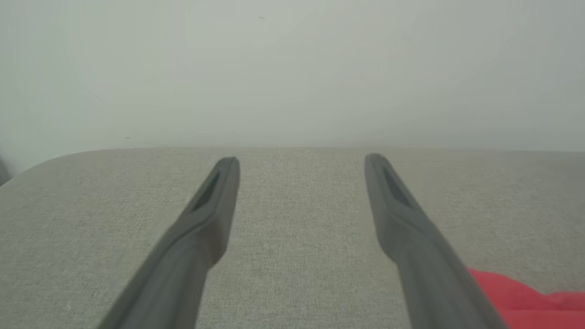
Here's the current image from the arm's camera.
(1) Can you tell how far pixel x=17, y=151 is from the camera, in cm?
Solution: Maybe 68.7 centimetres.
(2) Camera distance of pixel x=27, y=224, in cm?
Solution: The depth is 33.2 centimetres.
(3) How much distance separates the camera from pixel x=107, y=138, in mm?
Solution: 665 millimetres.
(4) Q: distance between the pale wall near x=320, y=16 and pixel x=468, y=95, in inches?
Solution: The distance is about 13.1 inches.
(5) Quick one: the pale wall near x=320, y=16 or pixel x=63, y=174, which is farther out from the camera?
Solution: That's the pale wall near x=320, y=16.
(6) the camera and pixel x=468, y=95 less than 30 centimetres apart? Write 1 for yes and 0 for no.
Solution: 0
